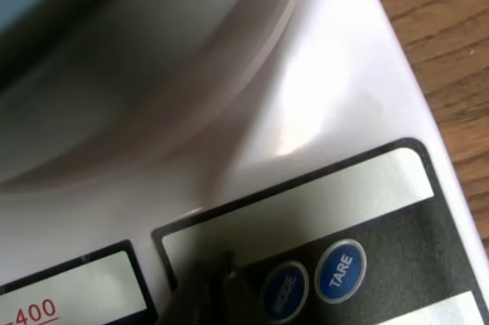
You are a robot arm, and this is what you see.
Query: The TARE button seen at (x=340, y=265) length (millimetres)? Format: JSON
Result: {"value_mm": 15}
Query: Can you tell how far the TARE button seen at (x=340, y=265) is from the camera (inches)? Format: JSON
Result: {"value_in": 3.8}
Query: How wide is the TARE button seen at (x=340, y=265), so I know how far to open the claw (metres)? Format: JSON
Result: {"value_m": 0.011}
